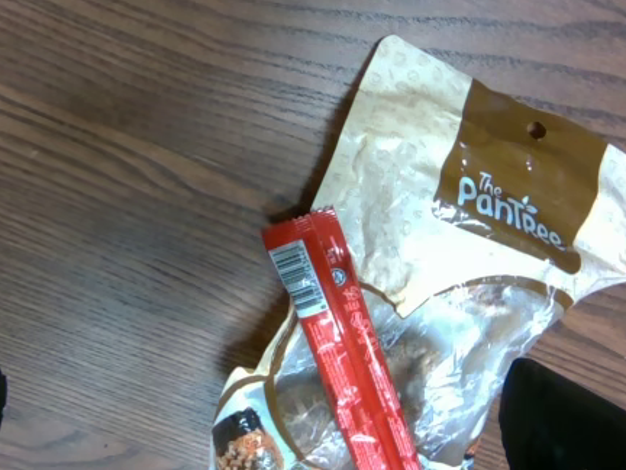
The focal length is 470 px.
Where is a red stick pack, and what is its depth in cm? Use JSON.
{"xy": [305, 241], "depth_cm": 20.2}
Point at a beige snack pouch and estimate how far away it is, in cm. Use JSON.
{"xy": [500, 211], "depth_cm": 19.2}
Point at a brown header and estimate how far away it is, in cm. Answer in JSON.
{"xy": [520, 168], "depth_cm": 19.4}
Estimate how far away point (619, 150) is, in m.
0.206
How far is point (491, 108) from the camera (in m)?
0.198
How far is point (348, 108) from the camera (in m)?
0.203
